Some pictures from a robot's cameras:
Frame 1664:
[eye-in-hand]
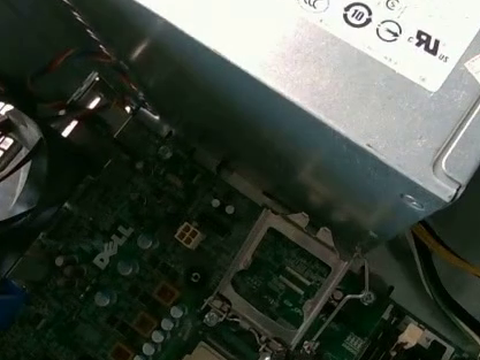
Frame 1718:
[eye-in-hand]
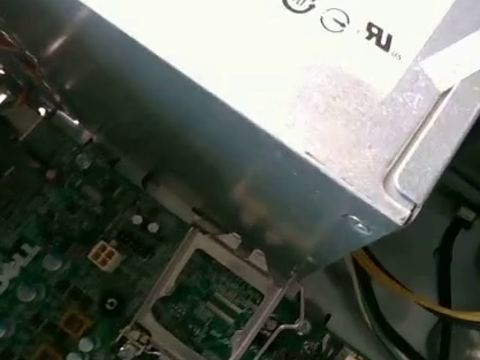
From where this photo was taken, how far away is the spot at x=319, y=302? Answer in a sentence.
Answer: I'd say 0.22 m.
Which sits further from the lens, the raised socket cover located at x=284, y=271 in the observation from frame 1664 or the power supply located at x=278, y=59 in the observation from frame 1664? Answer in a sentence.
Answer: The raised socket cover is more distant.
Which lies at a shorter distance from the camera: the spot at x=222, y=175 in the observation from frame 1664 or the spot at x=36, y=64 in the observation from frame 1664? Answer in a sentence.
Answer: The spot at x=36, y=64 in the observation from frame 1664 is closest.
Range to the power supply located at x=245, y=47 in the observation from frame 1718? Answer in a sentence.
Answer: That's 0.09 m.
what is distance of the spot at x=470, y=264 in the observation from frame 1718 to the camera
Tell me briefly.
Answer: 0.23 m or so.
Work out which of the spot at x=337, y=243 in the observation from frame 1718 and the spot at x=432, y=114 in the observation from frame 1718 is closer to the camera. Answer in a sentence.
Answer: It's the spot at x=432, y=114 in the observation from frame 1718.
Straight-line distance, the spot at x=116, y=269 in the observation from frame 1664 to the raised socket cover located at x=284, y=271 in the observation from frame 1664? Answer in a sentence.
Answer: The distance is about 0.09 m.
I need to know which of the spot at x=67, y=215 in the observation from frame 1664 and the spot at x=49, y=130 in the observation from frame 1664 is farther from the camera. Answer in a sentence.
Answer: It would be the spot at x=67, y=215 in the observation from frame 1664.
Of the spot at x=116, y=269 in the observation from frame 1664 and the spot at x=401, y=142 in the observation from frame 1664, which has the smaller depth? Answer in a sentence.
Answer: The spot at x=401, y=142 in the observation from frame 1664 is closest.
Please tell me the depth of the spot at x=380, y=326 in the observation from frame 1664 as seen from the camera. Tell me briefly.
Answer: Close to 0.22 m.
